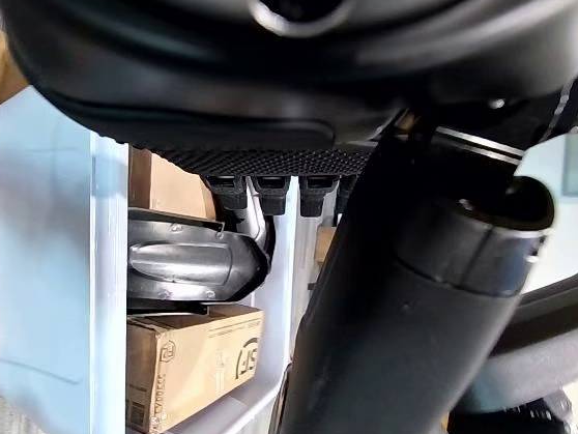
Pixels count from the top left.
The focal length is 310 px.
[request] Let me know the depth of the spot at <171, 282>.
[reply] 43 centimeters
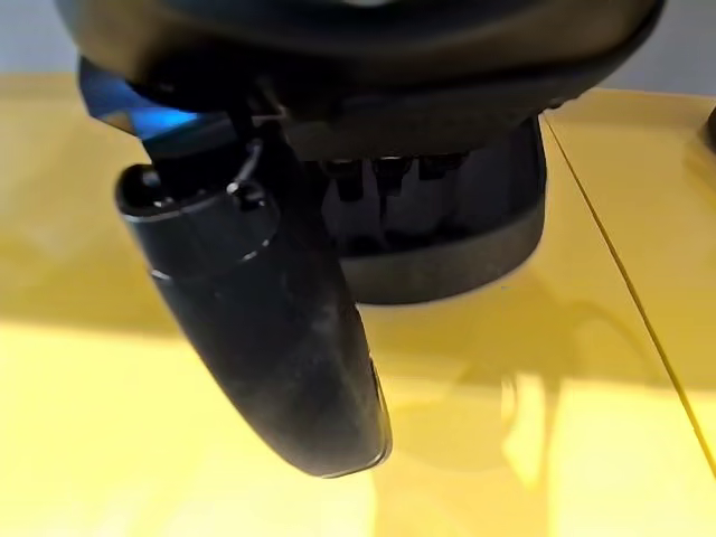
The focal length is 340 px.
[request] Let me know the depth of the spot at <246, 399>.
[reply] 7 centimeters
